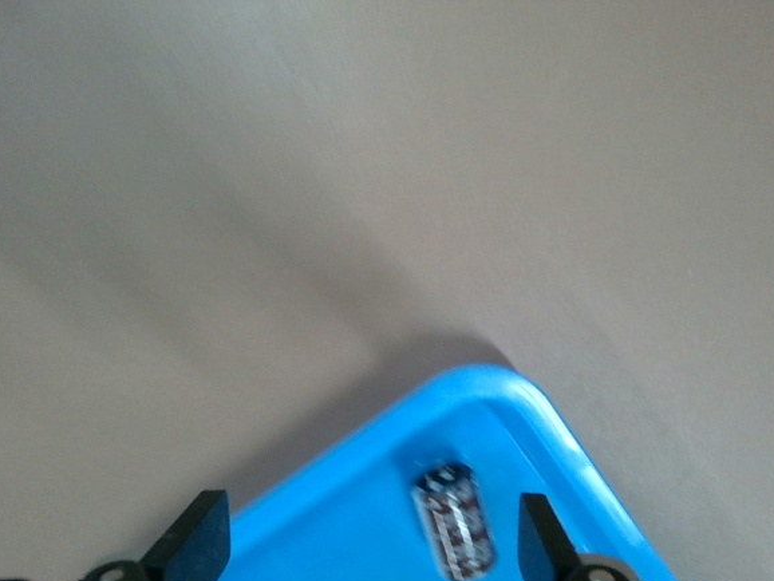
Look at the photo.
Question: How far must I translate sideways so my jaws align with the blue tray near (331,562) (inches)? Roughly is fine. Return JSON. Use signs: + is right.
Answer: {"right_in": -1}

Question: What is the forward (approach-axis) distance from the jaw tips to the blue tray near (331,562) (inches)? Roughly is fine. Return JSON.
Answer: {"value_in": 4}

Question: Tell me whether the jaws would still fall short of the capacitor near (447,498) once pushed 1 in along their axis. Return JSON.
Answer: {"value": true}

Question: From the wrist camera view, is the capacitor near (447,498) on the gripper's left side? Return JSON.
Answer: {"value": false}

